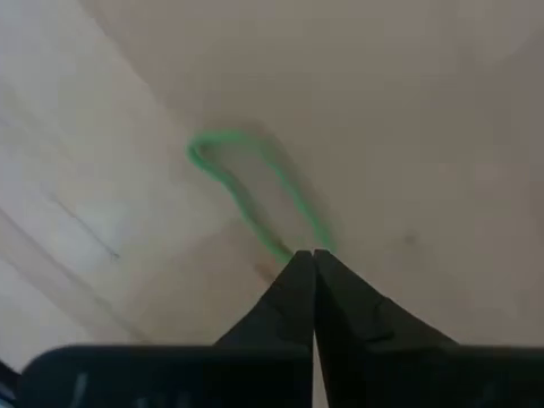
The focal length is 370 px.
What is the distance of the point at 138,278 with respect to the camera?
0.17m

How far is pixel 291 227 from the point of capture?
0.491 ft

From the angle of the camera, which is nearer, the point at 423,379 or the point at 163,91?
the point at 423,379

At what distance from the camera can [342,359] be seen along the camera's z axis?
0.238 feet

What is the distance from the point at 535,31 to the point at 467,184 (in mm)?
52

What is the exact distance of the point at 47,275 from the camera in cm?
17.8

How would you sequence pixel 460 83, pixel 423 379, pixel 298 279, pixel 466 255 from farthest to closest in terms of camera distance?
pixel 466 255, pixel 460 83, pixel 298 279, pixel 423 379

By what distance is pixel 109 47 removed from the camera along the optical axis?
126 mm

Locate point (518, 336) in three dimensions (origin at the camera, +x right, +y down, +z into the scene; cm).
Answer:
(11.0, 5.9, 16.2)

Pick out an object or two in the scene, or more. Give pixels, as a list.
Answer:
- green rubber band (247, 180)

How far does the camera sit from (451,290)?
0.15 metres

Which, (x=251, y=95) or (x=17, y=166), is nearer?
(x=251, y=95)

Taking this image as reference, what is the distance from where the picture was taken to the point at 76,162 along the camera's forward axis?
0.484ft

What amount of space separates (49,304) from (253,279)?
0.11 meters

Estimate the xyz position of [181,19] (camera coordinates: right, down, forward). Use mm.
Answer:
(-29, -60, 119)

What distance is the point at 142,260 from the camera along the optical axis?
0.17 meters

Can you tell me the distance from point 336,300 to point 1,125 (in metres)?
0.15

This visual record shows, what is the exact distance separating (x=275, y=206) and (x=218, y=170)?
0.03 meters
